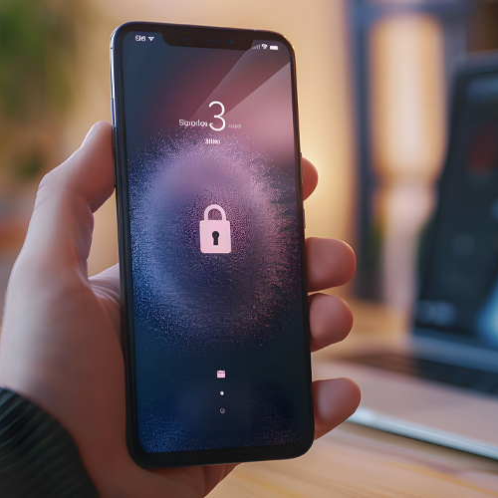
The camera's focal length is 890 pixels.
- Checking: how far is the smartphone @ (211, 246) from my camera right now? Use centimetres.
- 35.4 centimetres.
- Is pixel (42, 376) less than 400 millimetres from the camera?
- Yes.
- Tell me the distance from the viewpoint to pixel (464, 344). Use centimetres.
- 54.0 centimetres.
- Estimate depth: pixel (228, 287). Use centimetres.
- 35.4 centimetres.
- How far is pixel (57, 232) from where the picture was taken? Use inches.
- 13.6 inches.
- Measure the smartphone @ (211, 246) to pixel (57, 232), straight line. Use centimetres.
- 6.0 centimetres.
